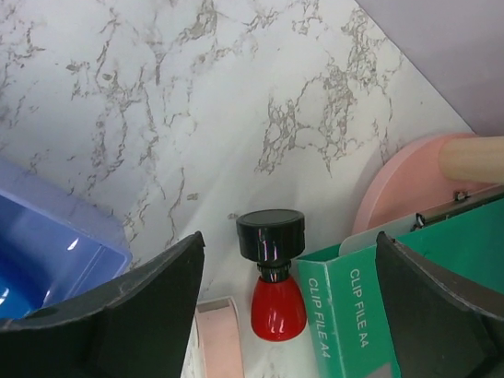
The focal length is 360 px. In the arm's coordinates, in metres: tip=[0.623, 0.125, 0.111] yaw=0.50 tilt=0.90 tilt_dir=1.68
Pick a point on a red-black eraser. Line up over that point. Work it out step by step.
Red-black eraser: pixel (276, 307)
Where the gripper would land: (240, 223)
Error right in the image: about 0.021 m
Error up in the image: about -0.051 m
Image right, in the arm's axes = (cos(yaw), sin(yaw)) = (cos(0.50), sin(0.50)) = (0.878, 0.479)
Image up, in the arm's axes = (-sin(yaw), cos(yaw)) = (-0.479, 0.878)
Move = error right * image right + error up * image up = 0.021 * (0.878, 0.479) + (-0.051) * (-0.479, 0.878) = (0.043, -0.035) m
Goal = tip + move = (0.623, 0.125) + (0.043, -0.035) = (0.666, 0.090) m
Distance to move = sqrt(0.043^2 + (-0.035)^2) = 0.055 m
Lined up already (within 0.02 m)? 0.055 >= 0.02, so no
